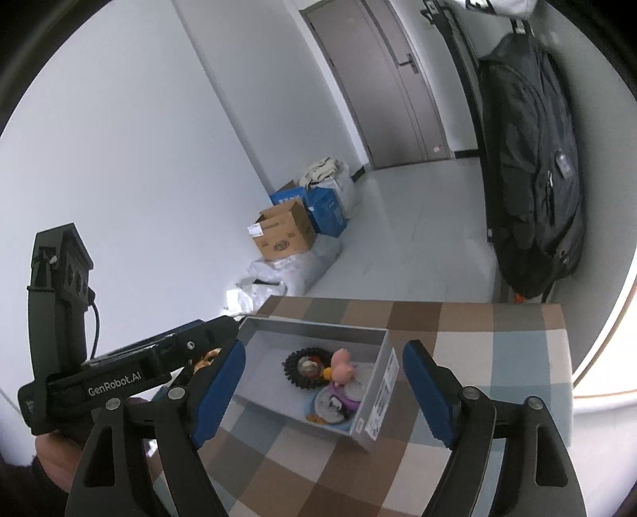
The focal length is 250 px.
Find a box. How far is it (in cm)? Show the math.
Location: (284, 232)
Opposite edges: (255, 243), (309, 220)
Span in pixels = √((309 − 255)² + (243 − 220)²) = 59 px
True span ≈ 28.7 cm
Depth = focal length × true span / span in pixels = 250 × 28.7 / 59 = 121.6 cm
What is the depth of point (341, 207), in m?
1.464
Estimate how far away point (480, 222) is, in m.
1.014
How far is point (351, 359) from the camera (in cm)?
24.8
